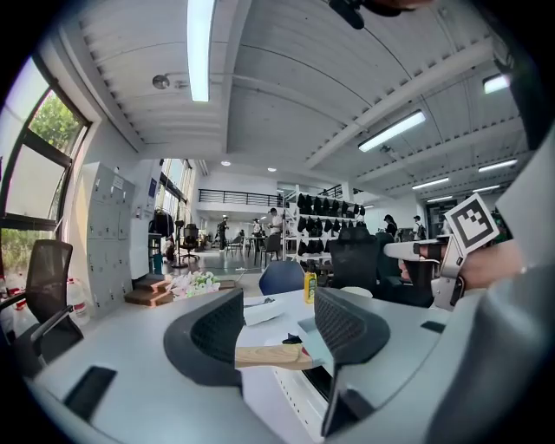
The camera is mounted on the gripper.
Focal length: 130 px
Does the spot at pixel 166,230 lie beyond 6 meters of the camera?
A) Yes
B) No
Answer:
B
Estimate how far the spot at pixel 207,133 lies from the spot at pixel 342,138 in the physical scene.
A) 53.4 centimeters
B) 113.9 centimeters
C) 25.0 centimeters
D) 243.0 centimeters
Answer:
D
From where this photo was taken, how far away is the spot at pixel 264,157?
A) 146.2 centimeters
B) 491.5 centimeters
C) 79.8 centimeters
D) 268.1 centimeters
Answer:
D
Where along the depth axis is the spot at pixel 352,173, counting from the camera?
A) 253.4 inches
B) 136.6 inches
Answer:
B
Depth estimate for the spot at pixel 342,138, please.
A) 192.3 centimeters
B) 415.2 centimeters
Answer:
A
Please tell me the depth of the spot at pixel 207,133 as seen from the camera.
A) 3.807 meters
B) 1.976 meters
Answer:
B
